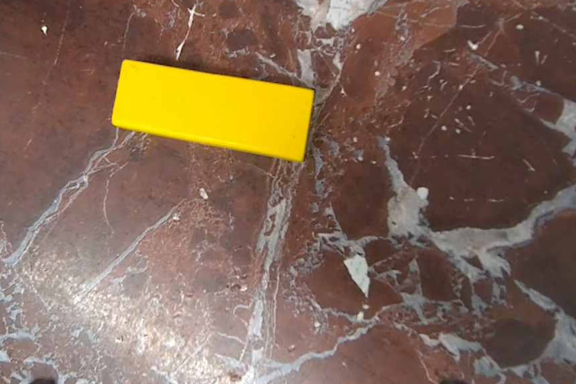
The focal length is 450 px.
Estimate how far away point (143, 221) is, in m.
0.220
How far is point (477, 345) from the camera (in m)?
0.191
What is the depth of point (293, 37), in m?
0.216
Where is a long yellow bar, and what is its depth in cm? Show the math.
Position in the image: (212, 110)
Opposite edges: (116, 92), (310, 126)
Size in pixels = √((310 - 116)² + (126 - 92)²) = 197 px
Real size ≈ 9.1 cm
Distance from the camera = focal length × real size / size in pixels = 450 × 9.1 / 197 = 20.8 cm
